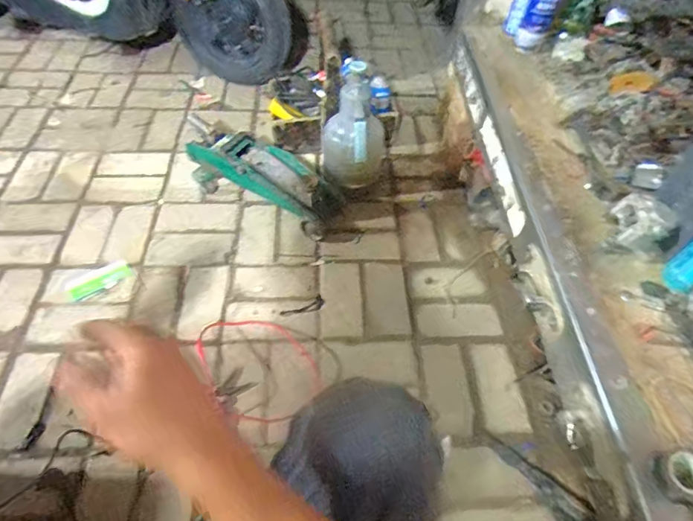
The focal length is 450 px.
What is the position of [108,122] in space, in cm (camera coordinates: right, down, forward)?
(-69.0, -40.0, 130.8)

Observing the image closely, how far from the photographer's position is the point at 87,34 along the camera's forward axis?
1.458 m

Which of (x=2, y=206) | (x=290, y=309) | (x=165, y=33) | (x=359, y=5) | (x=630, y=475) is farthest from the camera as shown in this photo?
(x=359, y=5)

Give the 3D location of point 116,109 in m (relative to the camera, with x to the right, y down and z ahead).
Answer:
(-0.691, -0.452, 1.352)

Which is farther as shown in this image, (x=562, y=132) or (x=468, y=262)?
(x=468, y=262)

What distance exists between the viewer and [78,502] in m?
0.736

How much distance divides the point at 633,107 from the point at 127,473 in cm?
113.1

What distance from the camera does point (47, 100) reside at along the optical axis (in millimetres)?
1403

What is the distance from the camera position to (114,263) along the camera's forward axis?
1.014 meters

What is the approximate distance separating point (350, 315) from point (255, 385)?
24.1cm

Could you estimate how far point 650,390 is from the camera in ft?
1.796

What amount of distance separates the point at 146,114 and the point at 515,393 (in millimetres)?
1215

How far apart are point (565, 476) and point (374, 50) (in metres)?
1.442

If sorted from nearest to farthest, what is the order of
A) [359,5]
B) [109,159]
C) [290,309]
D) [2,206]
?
[290,309] < [2,206] < [109,159] < [359,5]

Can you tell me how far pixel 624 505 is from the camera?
0.504 meters

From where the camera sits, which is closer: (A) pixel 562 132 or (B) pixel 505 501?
(B) pixel 505 501

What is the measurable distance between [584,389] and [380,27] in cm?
165.2

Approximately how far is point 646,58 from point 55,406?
4.426ft

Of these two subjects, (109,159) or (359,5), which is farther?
(359,5)

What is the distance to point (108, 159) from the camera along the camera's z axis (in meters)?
1.225

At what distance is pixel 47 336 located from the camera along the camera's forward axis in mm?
912

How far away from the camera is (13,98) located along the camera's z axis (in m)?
1.371

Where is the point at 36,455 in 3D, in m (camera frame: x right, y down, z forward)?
(-0.534, 0.335, 0.776)
